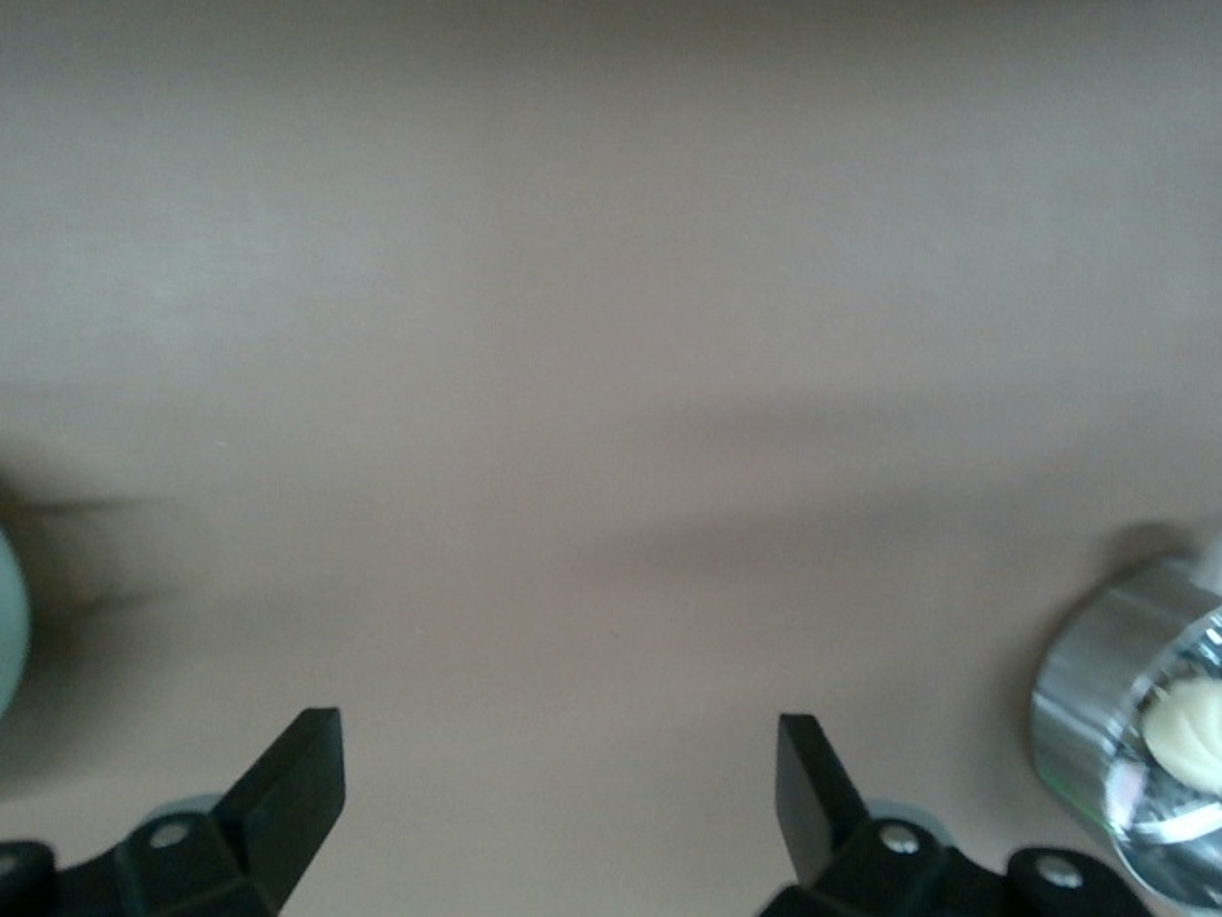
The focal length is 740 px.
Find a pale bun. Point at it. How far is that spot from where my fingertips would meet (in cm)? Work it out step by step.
Where the fingertips would meet: at (567, 730), depth ≈ 16.4 cm
Pale bun: at (1184, 726), depth ≈ 53.8 cm
Ahead = object depth - fingertip depth = 53.8 - 16.4 = 37.4 cm
Right of the fingertips ≈ 42.9 cm
Down from the fingertips ≈ 13.5 cm
Straight-line distance = sqrt(ahead^2 + right^2 + down^2) = sqrt(37.4^2 + 42.9^2 + 13.5^2) = 58.5 cm
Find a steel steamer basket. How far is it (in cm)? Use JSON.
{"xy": [1098, 719], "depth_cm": 49.7}
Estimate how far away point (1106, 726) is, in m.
0.490
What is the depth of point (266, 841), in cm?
11.7
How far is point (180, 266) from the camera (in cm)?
44.0
